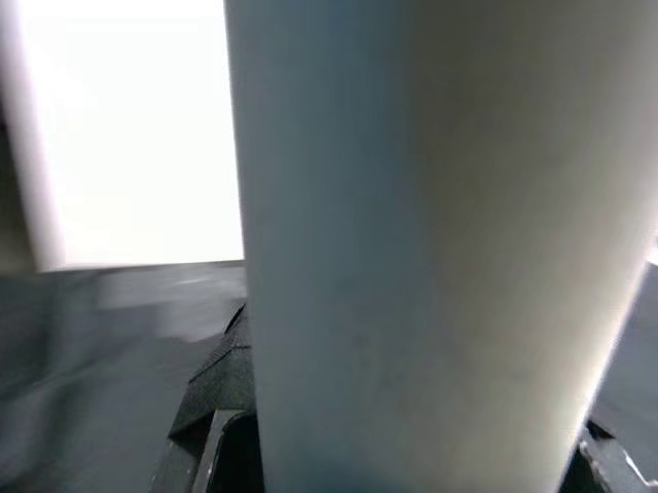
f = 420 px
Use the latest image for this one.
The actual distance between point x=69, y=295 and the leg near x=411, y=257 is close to 14 in.
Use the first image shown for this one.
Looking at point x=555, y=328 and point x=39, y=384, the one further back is point x=39, y=384.
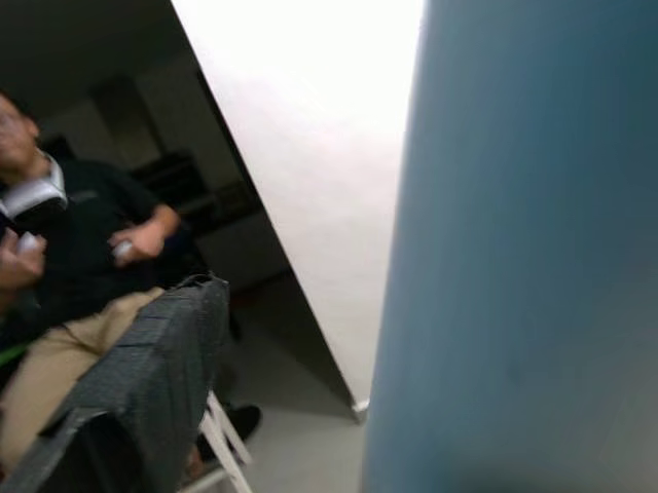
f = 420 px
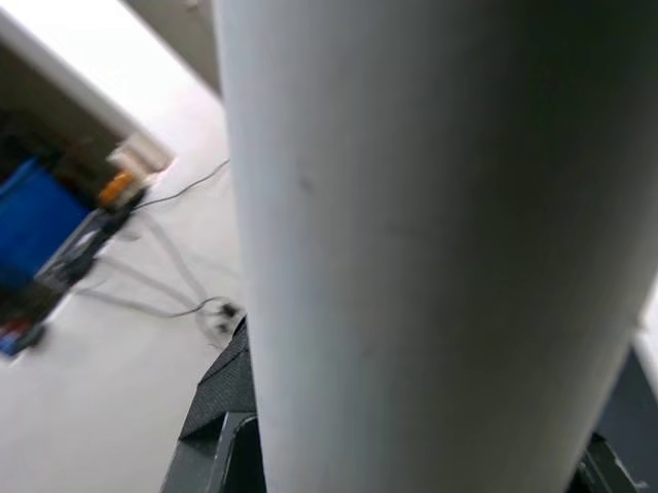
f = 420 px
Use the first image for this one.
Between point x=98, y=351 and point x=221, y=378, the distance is 10 in.
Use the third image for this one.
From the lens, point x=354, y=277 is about 2 in away.
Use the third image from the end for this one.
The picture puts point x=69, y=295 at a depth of 13 in.
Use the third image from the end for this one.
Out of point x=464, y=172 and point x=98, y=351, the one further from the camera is point x=98, y=351.
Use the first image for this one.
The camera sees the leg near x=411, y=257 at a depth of 2 in.
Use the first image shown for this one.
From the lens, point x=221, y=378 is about 3 in away.
